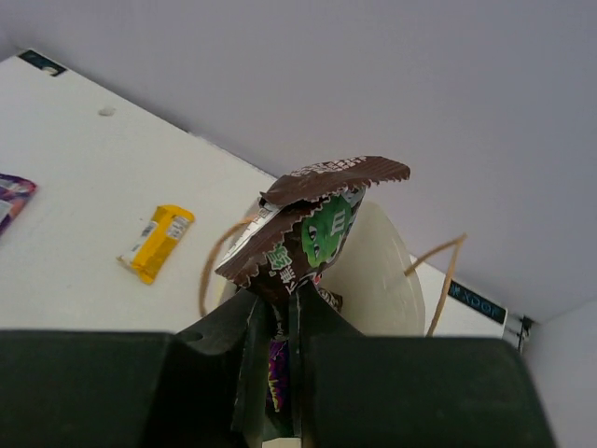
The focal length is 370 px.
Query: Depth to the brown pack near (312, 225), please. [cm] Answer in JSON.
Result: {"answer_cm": 10.4}
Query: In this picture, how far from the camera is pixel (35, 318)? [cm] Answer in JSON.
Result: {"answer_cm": 50.0}
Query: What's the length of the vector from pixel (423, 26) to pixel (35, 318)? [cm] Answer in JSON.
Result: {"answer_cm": 61.2}
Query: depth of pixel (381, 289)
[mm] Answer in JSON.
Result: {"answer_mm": 372}
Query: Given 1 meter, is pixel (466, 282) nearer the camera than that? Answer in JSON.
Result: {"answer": true}
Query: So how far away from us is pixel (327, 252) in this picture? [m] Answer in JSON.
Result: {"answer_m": 0.114}
